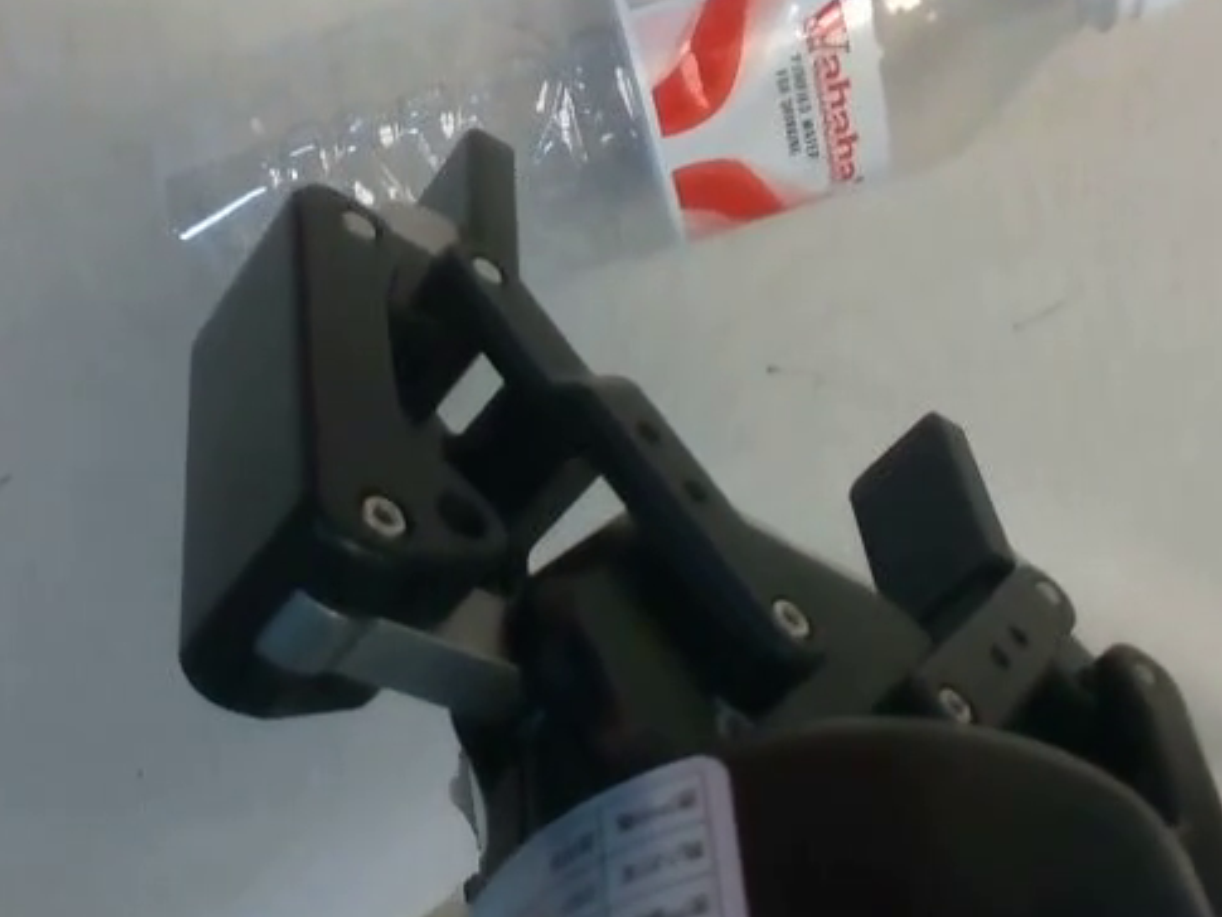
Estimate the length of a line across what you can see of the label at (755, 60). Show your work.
Actual span ≈ 4.7 cm
Edges: (645, 89), (875, 30)
Span in the image = sqrt((875 - 645)^2 + (89 - 30)^2) = 237 px
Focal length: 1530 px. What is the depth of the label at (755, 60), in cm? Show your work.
Depth = focal length * actual span / span in the image = 1530 * 4.7 / 237 = 30.3 cm
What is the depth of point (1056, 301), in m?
0.426
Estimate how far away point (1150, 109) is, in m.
0.391
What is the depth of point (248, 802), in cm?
53.2
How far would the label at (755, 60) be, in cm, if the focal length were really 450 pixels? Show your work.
Depth = focal length * actual span / span in the image = 450 * 4.7 / 237 = 8.9 cm
